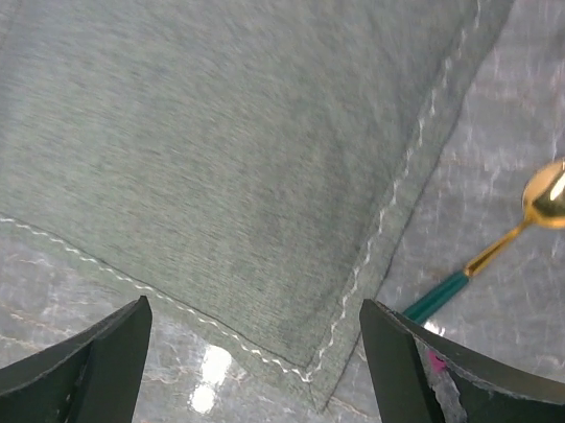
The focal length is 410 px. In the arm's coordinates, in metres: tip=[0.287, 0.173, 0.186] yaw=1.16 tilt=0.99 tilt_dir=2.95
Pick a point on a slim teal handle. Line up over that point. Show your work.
Slim teal handle: at (430, 303)
Spot straight below the gripper: (329, 297)
Offset right in the picture ≈ 0.072 m
Offset up in the picture ≈ -0.005 m
Picture right, in the arm's axes = (cos(yaw), sin(yaw)) = (cos(1.16), sin(1.16)) = (0.399, 0.917)
Picture up, in the arm's axes = (-sin(yaw), cos(yaw)) = (-0.917, 0.399)
Move = offset right × picture right + offset up × picture up = 0.072 × (0.399, 0.917) + (-0.005) × (-0.917, 0.399) = (0.033, 0.064) m
New position = tip + move = (0.287, 0.173) + (0.033, 0.064) = (0.320, 0.237) m
Distance to move = √(0.033² + 0.064²) = 0.072 m
Lined up before the move (within 0.02 m)? 0.072 ≥ 0.02, so no
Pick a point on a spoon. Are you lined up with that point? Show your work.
Spoon: at (560, 193)
Spot straight below the gripper: (329, 297)
Offset right in the picture ≈ 0.149 m
Offset up in the picture ≈ 0.064 m
Picture right, in the arm's axes = (cos(yaw), sin(yaw)) = (cos(1.16), sin(1.16)) = (0.399, 0.917)
Picture up, in the arm's axes = (-sin(yaw), cos(yaw)) = (-0.917, 0.399)
Move = offset right × picture right + offset up × picture up = 0.149 × (0.399, 0.917) + 0.064 × (-0.917, 0.399) = (0.001, 0.162) m
New position = tip + move = (0.287, 0.173) + (0.001, 0.162) = (0.288, 0.335) m
Distance to move = √(0.001² + 0.162²) = 0.162 m
Lined up (within 0.02 m)? 0.162 ≥ 0.02, so no
